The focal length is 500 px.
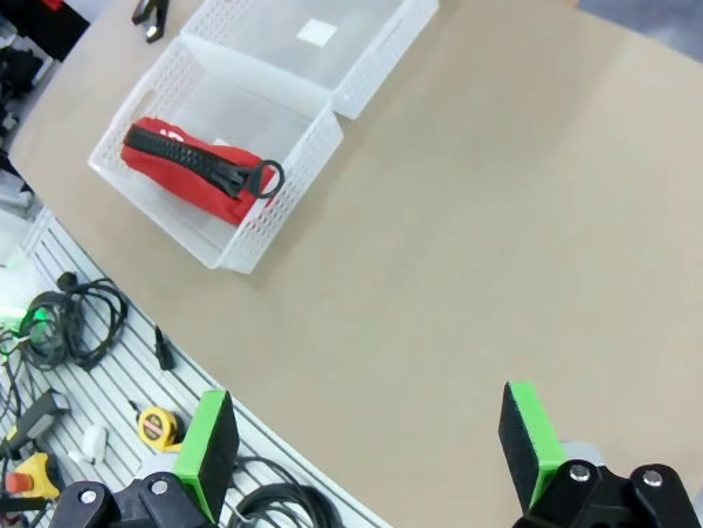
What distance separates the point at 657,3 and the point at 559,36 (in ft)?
4.62

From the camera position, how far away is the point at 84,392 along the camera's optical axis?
0.76m

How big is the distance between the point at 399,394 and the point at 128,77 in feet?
2.17

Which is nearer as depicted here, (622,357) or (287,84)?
(622,357)

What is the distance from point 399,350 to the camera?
0.47 m

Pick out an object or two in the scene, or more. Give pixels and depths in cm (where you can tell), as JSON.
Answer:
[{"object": "pouch", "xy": [191, 165], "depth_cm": 49.5}, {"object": "baskets", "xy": [335, 69]}]

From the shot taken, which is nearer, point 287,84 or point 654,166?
point 654,166

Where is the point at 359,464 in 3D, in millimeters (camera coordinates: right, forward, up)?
(7, 457, -193)

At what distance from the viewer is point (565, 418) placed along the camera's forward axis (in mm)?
406

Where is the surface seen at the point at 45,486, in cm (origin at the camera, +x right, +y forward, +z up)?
(-52.7, 68.5, -38.3)

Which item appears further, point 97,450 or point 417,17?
point 97,450

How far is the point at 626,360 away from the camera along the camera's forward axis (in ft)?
1.31

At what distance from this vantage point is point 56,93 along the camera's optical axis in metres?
0.81

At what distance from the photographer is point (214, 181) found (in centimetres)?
49.2

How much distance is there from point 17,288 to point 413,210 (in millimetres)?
786

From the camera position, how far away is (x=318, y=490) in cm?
59.2

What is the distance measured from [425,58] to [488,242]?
24.1 centimetres

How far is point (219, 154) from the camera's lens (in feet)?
1.68
